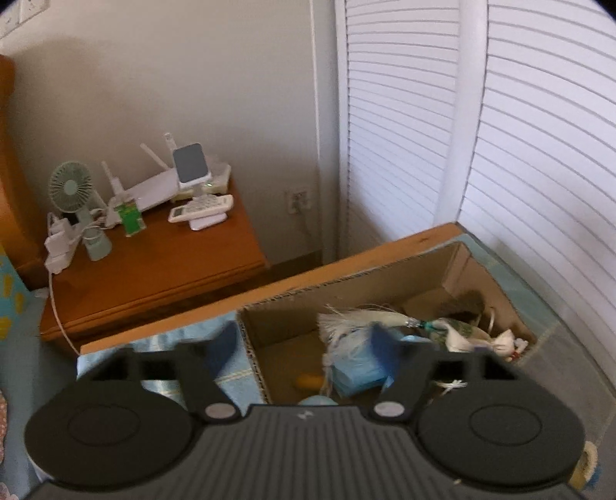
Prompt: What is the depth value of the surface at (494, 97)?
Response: About 270 mm.

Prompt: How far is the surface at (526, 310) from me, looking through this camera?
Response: About 267 mm.

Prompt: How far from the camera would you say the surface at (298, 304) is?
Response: About 239 mm.

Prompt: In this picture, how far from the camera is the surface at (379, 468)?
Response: About 42 mm.

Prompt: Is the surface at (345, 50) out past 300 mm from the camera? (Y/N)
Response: Y.

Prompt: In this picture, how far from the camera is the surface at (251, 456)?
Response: About 45 mm.

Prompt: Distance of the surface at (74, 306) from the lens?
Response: About 395 mm.

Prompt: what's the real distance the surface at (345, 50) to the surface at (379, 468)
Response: About 791 mm.

